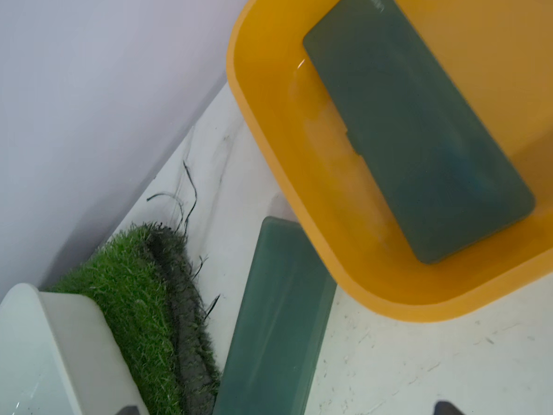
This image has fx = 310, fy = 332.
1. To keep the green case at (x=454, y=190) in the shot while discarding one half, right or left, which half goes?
left
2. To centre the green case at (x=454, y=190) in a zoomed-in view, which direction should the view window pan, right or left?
right
